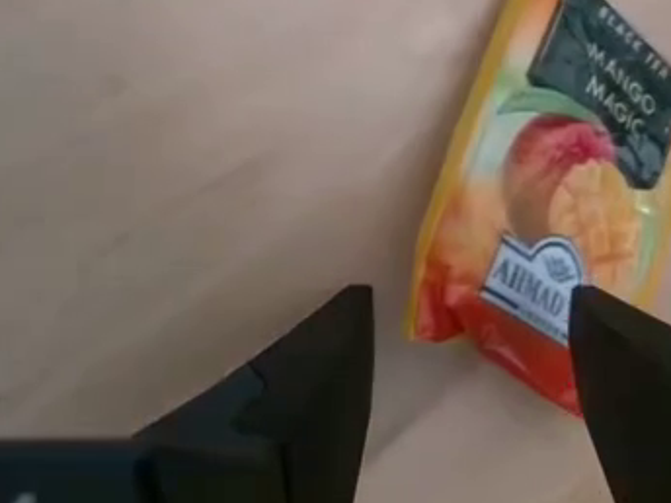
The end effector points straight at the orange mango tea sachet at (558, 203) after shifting 0.6 inches right and 0.6 inches up.
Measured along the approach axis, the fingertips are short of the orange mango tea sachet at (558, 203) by 0.6 inches.
